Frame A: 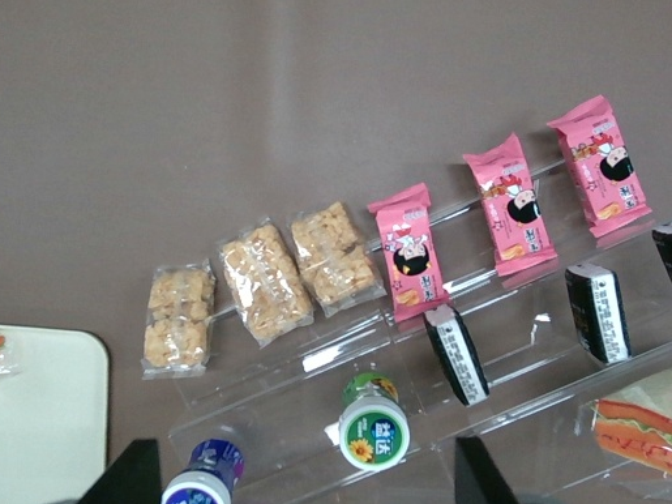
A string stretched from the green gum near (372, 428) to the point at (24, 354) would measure 417 mm.
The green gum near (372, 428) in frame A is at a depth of 386 mm.
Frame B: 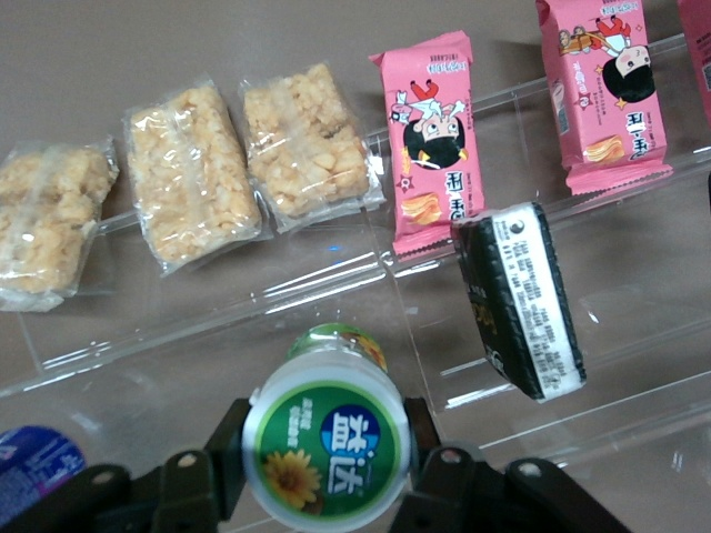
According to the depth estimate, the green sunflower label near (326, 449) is 128 mm from the camera.
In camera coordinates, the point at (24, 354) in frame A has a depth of 560 mm.
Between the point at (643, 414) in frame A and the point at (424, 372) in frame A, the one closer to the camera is the point at (643, 414) in frame A.
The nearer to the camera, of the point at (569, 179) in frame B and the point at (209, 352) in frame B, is the point at (569, 179) in frame B.
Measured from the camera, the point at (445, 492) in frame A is 550 mm away.
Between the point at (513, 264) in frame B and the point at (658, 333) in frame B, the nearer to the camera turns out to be the point at (513, 264) in frame B.
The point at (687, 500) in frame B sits 302 mm from the camera.
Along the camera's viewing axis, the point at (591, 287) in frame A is 394 mm out.
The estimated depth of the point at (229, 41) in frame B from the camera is 295 mm.
